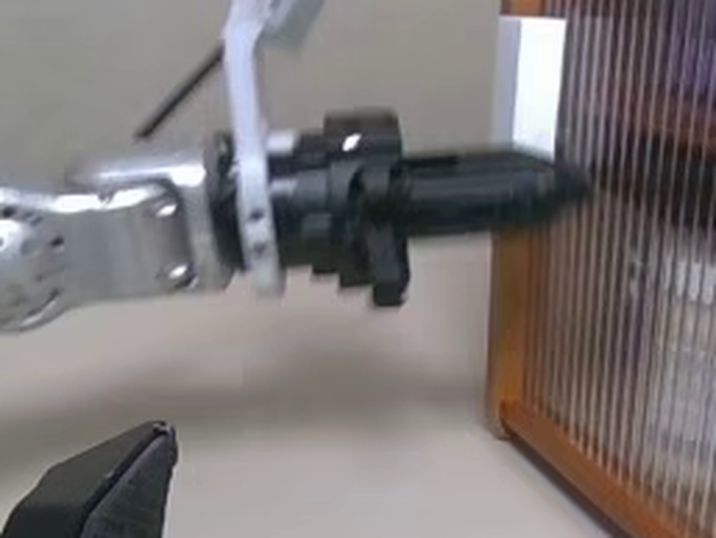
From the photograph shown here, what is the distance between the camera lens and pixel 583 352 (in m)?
0.381

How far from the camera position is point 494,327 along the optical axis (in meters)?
0.425

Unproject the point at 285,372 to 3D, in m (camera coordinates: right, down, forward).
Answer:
(-0.032, 0.047, 0.496)

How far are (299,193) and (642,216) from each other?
0.117 meters

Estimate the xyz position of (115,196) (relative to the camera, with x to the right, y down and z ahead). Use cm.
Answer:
(-8.1, -2.4, 38.0)

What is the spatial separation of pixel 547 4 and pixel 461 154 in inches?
2.34

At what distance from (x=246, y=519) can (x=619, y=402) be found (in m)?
0.136

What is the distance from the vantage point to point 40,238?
1.233ft

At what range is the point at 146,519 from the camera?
9.9 centimetres

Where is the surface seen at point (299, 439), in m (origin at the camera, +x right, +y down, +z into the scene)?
(-0.023, 0.069, 0.440)

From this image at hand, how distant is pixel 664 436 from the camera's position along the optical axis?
0.338 meters

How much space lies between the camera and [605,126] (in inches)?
14.16

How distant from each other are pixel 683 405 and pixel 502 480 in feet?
0.320

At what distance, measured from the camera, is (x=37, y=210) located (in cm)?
37.4

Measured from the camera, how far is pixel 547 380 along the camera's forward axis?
40.7 cm

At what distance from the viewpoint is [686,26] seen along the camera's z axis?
31.5cm
